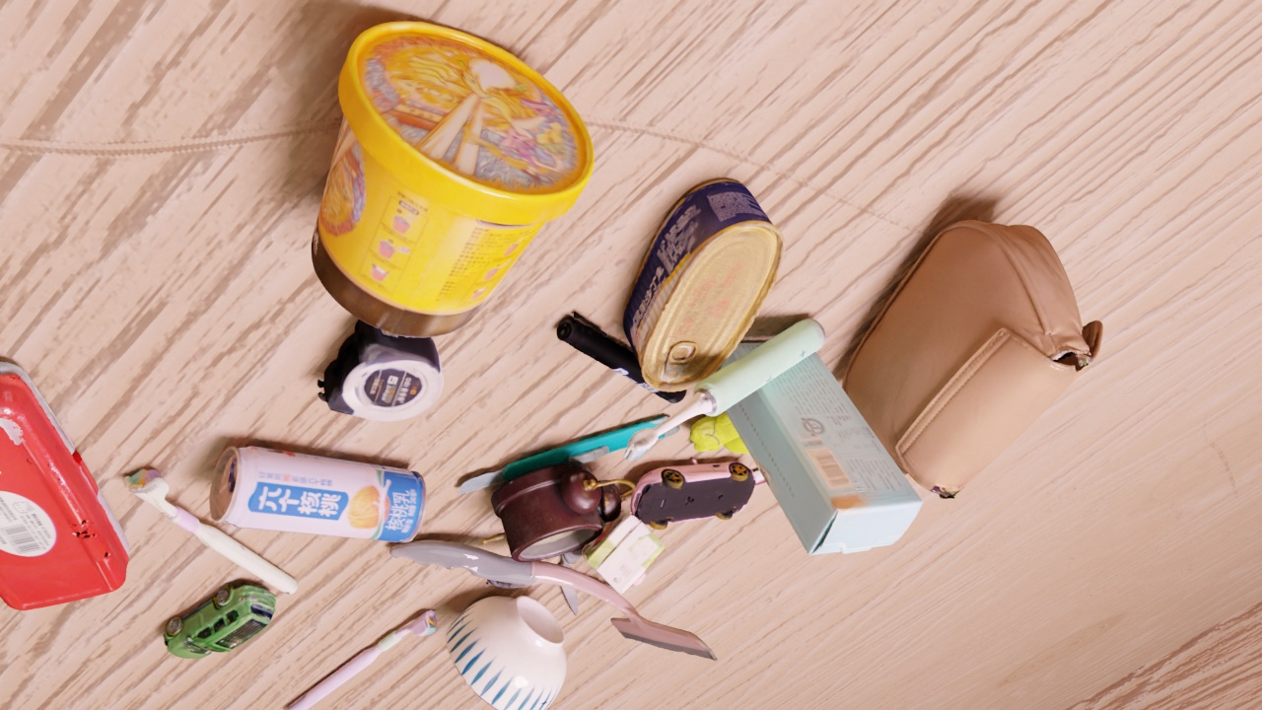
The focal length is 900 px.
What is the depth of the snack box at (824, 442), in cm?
66.6
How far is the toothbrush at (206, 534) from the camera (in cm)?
64.9
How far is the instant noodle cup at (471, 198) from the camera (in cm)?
44.3
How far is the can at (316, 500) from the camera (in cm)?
62.1
